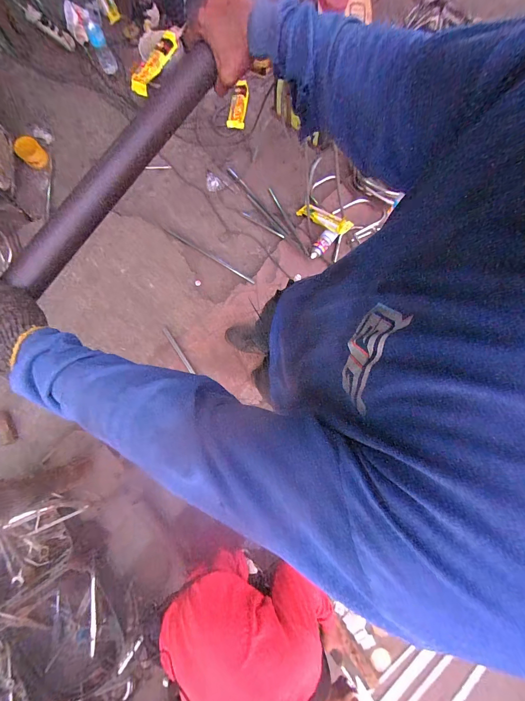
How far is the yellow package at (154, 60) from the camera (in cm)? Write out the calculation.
Opposite edges: (174, 32), (134, 93)
Real size ≈ 32.3 cm
Size in pixels = sqrt((174 - 134)^2 + (93 - 32)^2) = 73 px
Focal length ≈ 310 px
Depth = focal length * real size / size in pixels = 310 * 32.3 / 73 = 137.2 cm
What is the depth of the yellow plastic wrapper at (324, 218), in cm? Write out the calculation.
Opposite edges: (299, 208), (350, 230)
Real size ≈ 25.0 cm
Size in pixels = sqrt((350 - 299)^2 + (230 - 208)^2) = 56 px
Depth = focal length * real size / size in pixels = 310 * 25.0 / 56 = 138.4 cm
